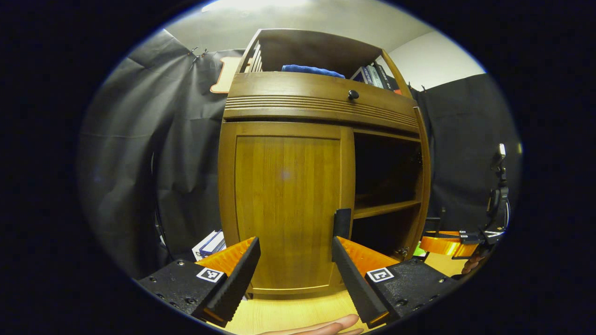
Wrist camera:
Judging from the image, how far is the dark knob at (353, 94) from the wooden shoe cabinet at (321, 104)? Roughly 8.5 centimeters.
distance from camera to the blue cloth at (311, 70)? Maybe 32.1 centimeters.
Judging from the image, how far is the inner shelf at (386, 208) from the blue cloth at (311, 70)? Close to 45.5 centimeters.
